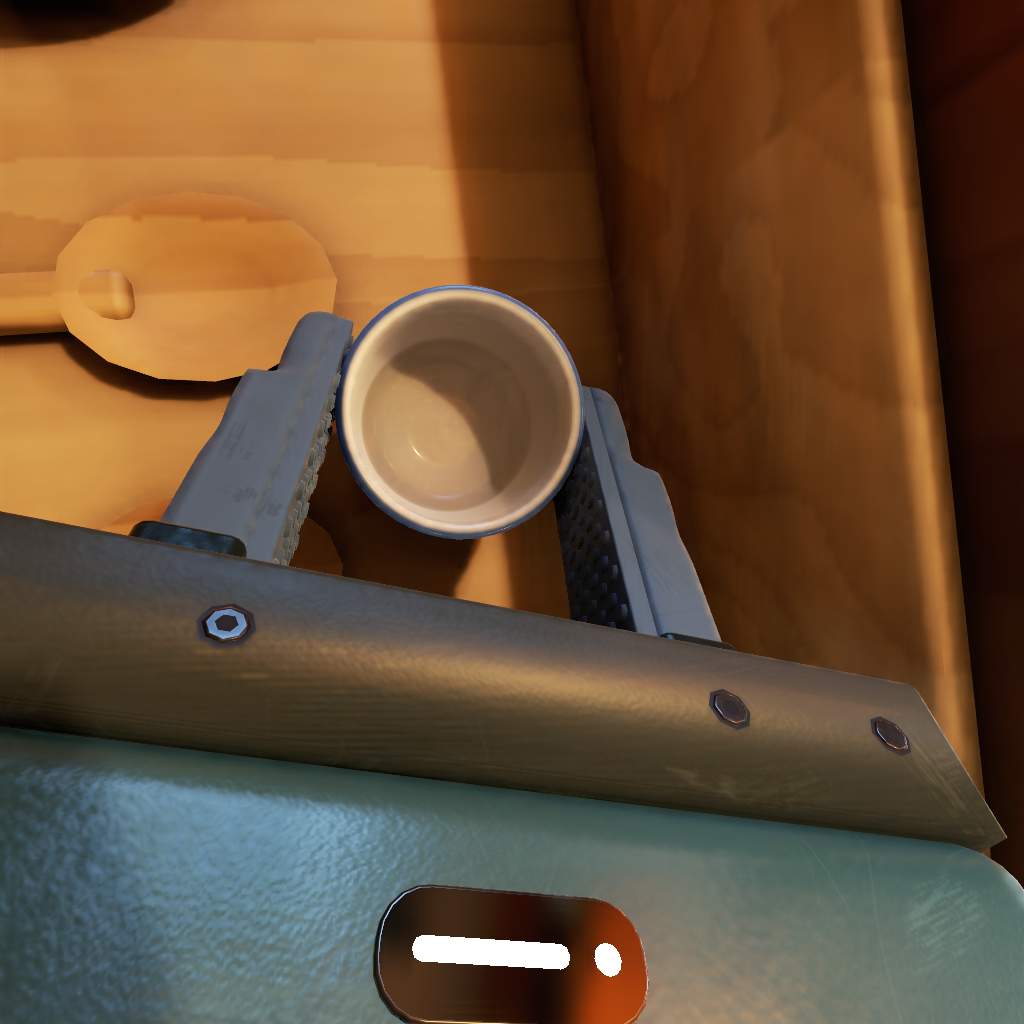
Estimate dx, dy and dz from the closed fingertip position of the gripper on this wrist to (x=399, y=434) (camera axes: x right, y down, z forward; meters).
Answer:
(-0.014, 0.009, 0.006)

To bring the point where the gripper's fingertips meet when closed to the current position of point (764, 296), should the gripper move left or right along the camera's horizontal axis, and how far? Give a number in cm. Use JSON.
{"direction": "right", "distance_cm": 6.4}

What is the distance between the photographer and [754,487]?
14.6cm

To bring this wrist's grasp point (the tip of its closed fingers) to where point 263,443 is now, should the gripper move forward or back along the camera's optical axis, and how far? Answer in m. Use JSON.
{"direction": "back", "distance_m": 0.053}

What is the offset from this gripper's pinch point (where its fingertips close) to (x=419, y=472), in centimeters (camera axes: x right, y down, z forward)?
(-1.0, 1.8, 0.7)

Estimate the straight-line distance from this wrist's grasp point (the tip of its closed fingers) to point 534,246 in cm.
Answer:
7.4

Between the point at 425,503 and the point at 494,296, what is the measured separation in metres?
0.050

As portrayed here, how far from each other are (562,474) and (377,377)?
4.9 cm

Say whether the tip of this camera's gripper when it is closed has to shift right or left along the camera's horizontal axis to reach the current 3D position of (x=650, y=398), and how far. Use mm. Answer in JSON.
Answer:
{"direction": "right", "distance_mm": 52}

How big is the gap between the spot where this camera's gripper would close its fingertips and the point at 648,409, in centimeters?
6.7

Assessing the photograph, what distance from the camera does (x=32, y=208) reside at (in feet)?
0.548

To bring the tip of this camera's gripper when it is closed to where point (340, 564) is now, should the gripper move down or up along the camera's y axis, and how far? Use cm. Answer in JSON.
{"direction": "down", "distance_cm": 4.2}

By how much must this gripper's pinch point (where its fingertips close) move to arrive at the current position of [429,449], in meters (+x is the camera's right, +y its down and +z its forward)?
(-0.007, 0.013, 0.008)

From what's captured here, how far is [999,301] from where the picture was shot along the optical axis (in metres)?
0.097

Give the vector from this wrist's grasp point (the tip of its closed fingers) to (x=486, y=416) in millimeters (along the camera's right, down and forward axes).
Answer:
(6, 4, 11)

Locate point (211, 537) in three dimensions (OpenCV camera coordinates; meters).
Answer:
(-0.035, 0.003, 0.076)

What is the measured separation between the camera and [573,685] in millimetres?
65

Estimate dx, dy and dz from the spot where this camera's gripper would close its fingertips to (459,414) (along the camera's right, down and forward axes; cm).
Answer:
(0.0, 0.4, 1.0)

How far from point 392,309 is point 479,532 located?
1.80 inches

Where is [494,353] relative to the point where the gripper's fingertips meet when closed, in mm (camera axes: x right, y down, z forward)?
(8, -9, 3)
